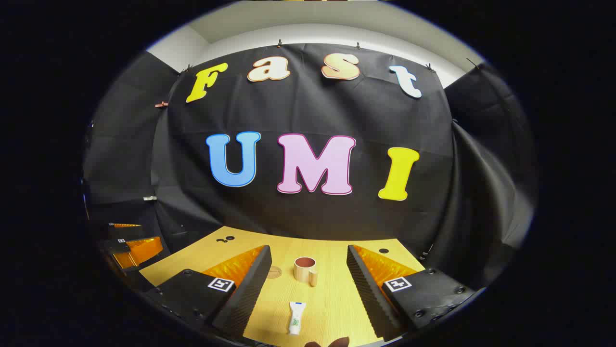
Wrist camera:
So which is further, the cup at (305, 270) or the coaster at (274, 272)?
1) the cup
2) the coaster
2)
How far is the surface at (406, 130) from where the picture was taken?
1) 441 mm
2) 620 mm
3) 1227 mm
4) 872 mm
2)
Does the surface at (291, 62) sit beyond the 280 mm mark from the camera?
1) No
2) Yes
2)
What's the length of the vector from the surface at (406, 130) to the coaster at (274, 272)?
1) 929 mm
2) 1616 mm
1)
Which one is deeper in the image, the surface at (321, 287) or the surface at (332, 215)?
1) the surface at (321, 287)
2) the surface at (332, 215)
2)
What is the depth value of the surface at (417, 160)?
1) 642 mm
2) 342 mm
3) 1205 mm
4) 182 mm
1)
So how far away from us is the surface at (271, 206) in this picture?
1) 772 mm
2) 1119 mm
1)
